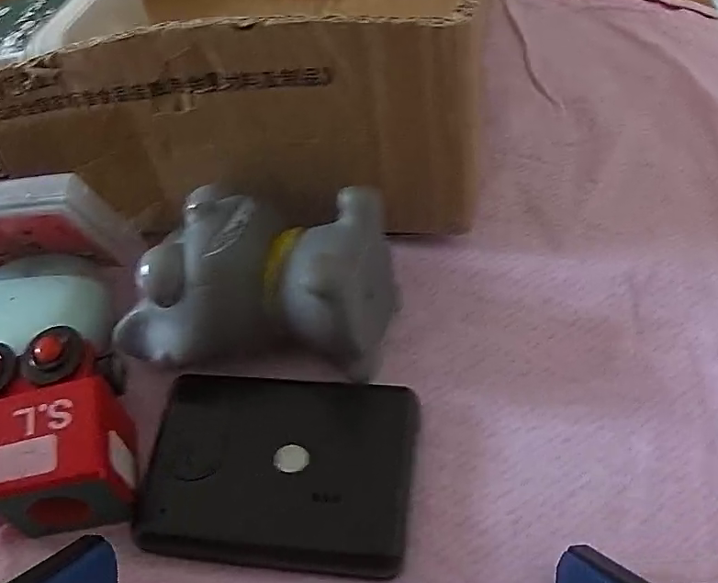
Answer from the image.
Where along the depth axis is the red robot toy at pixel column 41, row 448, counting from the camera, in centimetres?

Approx. 15 cm

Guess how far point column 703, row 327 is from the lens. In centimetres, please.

Approx. 19 cm

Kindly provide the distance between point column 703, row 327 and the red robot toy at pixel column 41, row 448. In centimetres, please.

Approx. 19 cm

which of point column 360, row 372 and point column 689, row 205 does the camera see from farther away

Point column 689, row 205

